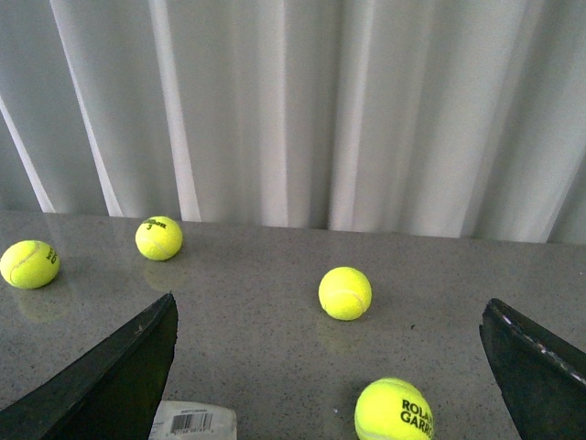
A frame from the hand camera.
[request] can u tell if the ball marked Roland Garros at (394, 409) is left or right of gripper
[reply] Right.
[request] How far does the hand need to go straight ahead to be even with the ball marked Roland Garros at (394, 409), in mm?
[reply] 106 mm or so.
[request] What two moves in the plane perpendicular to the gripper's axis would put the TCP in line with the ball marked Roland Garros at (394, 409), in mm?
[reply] Move the gripper 74 mm right and 210 mm down.
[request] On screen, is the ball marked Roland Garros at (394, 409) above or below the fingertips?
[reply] In the photo, the ball marked Roland Garros at (394, 409) is below the fingertips.
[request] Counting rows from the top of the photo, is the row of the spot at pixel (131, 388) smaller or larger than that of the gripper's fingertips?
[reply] The row number is larger for the spot at pixel (131, 388).
